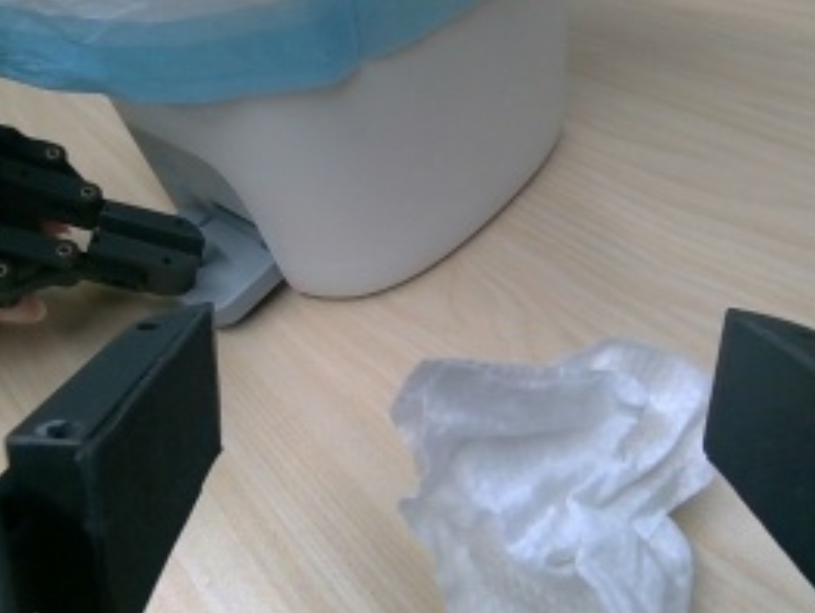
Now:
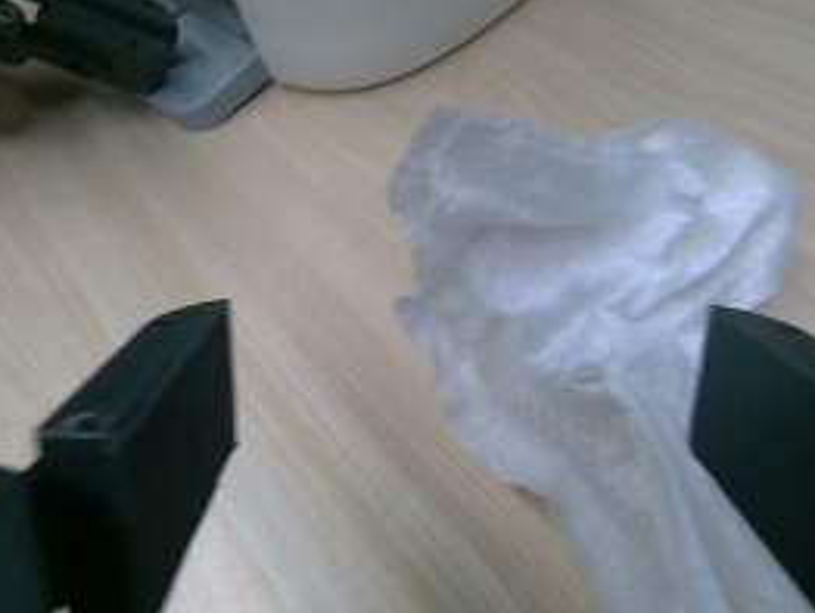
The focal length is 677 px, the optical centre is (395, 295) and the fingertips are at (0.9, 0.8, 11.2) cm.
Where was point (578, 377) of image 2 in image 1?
[552, 561]
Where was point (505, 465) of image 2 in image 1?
out of view
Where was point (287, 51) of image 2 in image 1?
[305, 267]
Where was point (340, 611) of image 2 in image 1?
out of view
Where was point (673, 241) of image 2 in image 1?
[626, 438]
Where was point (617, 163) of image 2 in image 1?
[572, 381]
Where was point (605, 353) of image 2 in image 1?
[572, 541]
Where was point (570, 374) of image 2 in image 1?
[545, 560]
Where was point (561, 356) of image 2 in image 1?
[536, 544]
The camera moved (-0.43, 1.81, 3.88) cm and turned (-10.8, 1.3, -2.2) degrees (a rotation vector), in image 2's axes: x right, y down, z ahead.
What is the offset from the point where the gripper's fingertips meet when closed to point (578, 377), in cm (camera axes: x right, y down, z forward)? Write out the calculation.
Match in image 1: (552, 561)
Lens distortion: small
With the camera's turn undone = (552, 561) rotated by (10.8, -1.3, 2.2) degrees = (521, 427)
Shift in x = 521 - 578 = -57 px
Pixels from centre = 521 - 395 = 126 px
Depth = (focal length × move right - pixels from centre × move ahead) / shift = (677 × (-0.43) - 126 × 3.88) / (-57) = (-291.11 - 488.88) / (-57) = -779.99 / (-57) = 13.7 cm
Right of the camera = (x - centre x) × depth / focal length = (578 - 395) × 13.7 / 677 = 3.7 cm
Down from the camera = (y - centre y) × depth / focal length = (377 - 295) × 13.7 / 677 = 1.7 cm
From the fingertips = (right, down, depth) - fingertips = (3.7, 1.7, 13.7) - (0.9, 0.8, 11.2) = (2.8, 0.9, 2.5) cm
Between the fingers? no
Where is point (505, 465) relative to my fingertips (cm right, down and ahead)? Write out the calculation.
Match in image 1: out of view, so can't triangulate
Estimated depth ≈ 15.0 cm
Right of the camera = (x - centre x) × depth / focal length = (505 - 395) × 15.0 / 677 = 2.4 cm
Down from the camera = (y - centre y) × depth / focal length = (465 - 295) × 15.0 / 677 = 3.8 cm
From the fingertips = (right, down, depth) - fingertips = (2.4, 3.8, 15.0) - (0.9, 0.8, 11.2) = (1.5, 3.0, 3.8) cm
Between the fingers? no
